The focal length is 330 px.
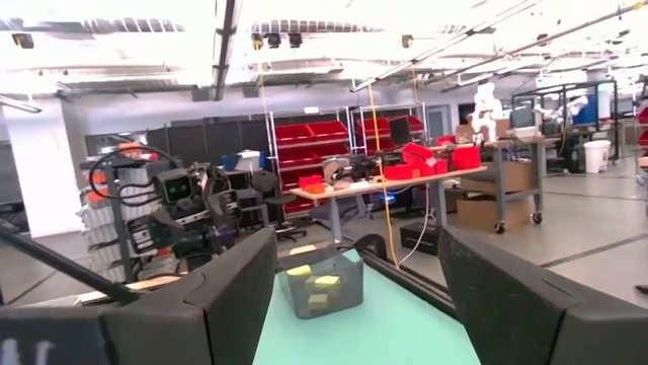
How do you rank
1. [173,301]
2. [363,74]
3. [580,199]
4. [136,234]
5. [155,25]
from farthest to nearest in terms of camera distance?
[363,74] → [580,199] → [155,25] → [136,234] → [173,301]

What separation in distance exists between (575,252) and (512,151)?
1.159 meters

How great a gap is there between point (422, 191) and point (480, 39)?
2.571 metres

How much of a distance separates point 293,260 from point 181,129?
13.250ft

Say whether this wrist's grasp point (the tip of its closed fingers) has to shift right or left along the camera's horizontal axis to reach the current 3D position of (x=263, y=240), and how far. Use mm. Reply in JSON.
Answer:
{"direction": "left", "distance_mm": 28}

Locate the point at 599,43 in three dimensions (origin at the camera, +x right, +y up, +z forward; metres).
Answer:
(4.044, 2.070, 4.755)

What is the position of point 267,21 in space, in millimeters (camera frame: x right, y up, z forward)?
(-669, 1899, 3811)

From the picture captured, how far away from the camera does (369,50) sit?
4.902m

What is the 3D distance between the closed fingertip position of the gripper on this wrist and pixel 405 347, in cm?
39.4

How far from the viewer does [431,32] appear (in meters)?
4.601

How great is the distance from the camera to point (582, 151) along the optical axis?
5.012 m

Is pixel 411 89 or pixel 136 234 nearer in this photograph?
pixel 136 234

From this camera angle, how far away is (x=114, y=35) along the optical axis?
3609 millimetres

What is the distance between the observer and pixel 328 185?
9.247ft

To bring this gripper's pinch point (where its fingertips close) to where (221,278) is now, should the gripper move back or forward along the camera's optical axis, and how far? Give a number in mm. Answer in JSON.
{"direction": "back", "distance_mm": 41}

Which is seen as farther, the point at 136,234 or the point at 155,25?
the point at 155,25

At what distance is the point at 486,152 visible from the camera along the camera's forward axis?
3255 millimetres

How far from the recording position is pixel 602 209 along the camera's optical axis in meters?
3.576

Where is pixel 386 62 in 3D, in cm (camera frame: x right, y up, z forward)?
(96.8, 191.7, 514.1)

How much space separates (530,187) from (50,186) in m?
6.071

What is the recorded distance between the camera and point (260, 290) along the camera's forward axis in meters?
0.086

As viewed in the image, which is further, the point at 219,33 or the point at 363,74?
the point at 363,74

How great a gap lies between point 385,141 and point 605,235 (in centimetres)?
255.3

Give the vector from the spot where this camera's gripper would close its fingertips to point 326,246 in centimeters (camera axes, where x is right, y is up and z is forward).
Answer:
(-0.7, -12.3, 63.0)

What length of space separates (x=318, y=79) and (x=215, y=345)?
5.262 metres

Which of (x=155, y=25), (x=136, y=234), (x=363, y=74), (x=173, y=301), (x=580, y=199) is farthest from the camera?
(x=363, y=74)

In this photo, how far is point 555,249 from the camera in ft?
8.899
